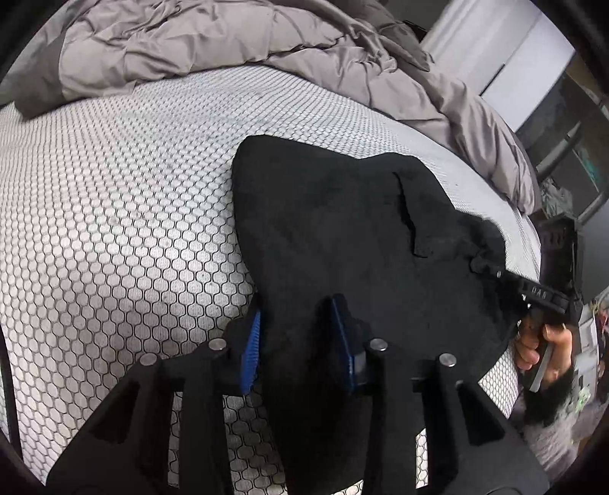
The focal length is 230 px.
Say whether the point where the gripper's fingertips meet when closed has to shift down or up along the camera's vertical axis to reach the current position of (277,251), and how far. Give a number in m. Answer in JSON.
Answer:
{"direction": "up", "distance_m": 0.030}

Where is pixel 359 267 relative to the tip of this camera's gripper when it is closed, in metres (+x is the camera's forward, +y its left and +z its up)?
(0.014, -0.039, 0.019)

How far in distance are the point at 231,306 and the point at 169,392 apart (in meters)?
0.064

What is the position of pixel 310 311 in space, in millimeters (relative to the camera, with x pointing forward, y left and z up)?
(117, -6, -35)

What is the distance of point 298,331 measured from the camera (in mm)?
111

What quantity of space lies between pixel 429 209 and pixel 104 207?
0.255 metres

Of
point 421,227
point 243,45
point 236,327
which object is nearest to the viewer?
point 236,327

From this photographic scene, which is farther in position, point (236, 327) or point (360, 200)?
point (360, 200)

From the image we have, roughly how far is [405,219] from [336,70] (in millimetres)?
337

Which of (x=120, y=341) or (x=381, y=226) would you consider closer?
(x=120, y=341)

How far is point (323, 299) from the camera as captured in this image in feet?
0.405

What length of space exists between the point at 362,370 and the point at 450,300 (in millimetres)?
136

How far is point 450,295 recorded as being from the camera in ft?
0.532

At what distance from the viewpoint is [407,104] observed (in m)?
0.409

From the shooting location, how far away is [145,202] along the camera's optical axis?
126 mm

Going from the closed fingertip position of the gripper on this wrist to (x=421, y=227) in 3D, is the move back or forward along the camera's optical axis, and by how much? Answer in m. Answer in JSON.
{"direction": "forward", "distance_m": 0.048}

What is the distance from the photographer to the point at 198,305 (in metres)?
0.113

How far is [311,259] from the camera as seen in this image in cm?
13.3

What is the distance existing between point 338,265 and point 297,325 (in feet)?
0.148

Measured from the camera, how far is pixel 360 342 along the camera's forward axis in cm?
8.3

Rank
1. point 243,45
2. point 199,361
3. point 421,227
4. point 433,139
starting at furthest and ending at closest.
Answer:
1. point 433,139
2. point 243,45
3. point 421,227
4. point 199,361

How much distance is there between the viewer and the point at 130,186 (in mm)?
128

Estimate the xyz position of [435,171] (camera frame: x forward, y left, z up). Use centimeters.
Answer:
(33.3, -23.0, 12.0)

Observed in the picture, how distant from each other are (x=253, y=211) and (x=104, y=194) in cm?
10.6

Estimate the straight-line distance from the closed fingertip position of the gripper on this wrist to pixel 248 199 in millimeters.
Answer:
68

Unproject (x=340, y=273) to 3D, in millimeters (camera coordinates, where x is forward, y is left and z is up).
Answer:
(136, -25, -18)

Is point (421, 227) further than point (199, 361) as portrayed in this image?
Yes
